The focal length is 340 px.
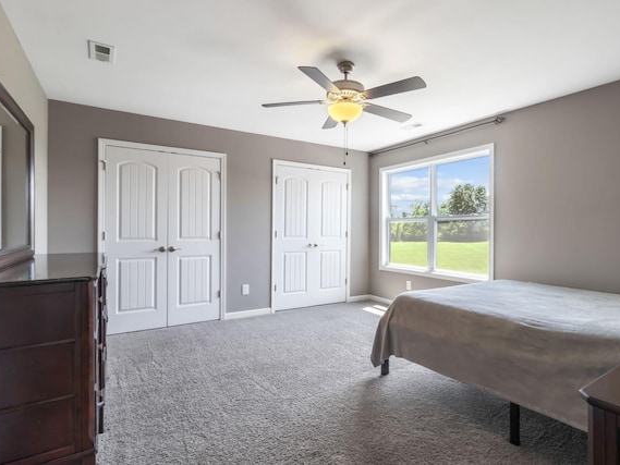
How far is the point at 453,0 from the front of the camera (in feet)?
6.01

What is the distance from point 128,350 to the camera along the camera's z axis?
3229mm

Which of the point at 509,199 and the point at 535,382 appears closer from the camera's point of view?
the point at 535,382

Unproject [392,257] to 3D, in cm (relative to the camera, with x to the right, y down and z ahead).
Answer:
(129, 39, 516)

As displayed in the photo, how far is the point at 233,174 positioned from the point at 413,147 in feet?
8.14

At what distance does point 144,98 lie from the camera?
3.35 metres

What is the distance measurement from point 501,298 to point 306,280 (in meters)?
2.88

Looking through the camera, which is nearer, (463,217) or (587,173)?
(587,173)

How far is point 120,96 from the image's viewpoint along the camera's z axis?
3.30m

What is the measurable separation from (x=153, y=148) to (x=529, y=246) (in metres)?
4.18

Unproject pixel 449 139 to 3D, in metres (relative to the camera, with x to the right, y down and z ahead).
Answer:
(1.75, -1.16, 4.13)

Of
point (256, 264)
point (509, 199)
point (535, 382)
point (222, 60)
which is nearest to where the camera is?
point (535, 382)

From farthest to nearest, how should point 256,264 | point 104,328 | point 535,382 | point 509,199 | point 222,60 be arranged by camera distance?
point 256,264 > point 509,199 > point 222,60 > point 104,328 > point 535,382

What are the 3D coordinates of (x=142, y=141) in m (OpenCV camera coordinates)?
(-1.88, -1.03, 3.82)

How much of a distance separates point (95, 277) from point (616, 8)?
305cm

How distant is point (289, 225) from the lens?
4.73 m

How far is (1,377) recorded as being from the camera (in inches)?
49.6

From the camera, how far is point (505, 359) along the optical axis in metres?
1.86

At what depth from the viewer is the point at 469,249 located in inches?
158

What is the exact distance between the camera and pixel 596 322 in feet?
5.67

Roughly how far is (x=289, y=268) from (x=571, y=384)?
3.51 m

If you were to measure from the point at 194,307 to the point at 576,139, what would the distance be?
4.35 meters
